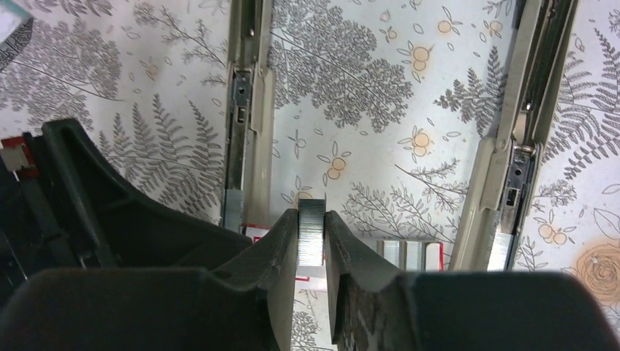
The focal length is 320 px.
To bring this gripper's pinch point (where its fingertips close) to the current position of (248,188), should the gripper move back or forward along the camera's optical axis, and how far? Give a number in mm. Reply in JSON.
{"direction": "forward", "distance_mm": 80}

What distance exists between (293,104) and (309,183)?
0.193ft

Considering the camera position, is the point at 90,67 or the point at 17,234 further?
the point at 90,67

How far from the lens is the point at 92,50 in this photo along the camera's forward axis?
252mm

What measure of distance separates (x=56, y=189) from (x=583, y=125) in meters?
0.296

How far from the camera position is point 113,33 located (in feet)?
0.815

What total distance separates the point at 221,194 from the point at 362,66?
141 mm

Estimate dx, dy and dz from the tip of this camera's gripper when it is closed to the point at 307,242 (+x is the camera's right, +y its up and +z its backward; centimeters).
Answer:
(-0.2, -1.2, -0.3)

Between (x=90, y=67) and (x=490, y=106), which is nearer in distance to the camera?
(x=490, y=106)

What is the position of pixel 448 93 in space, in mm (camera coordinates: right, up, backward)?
(94, 59, -219)

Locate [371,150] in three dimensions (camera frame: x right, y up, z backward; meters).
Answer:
(0.042, 0.021, -0.228)

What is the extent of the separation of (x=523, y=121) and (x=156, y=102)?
257 mm

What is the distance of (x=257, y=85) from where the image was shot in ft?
0.700

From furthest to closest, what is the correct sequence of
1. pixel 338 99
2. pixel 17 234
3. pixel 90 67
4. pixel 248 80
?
1. pixel 90 67
2. pixel 338 99
3. pixel 248 80
4. pixel 17 234

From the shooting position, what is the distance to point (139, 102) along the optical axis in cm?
24.9

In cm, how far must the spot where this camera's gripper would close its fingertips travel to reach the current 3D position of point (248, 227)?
8.5

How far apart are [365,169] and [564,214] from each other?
138 millimetres

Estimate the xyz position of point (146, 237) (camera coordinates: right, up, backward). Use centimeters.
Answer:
(-7.9, -2.7, -14.8)

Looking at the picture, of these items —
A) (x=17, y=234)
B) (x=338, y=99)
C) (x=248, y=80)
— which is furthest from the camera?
(x=338, y=99)

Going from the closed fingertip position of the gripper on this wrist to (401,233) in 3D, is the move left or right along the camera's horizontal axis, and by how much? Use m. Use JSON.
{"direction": "right", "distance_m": 0.065}

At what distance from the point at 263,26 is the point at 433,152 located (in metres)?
0.145

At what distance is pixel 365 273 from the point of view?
7.6cm

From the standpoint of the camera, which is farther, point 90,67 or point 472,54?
point 90,67

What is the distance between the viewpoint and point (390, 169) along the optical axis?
8.93 inches

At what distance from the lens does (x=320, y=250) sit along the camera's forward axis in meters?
0.153

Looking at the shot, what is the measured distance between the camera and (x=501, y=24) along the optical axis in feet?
0.697

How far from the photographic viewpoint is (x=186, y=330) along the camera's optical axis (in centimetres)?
3.3
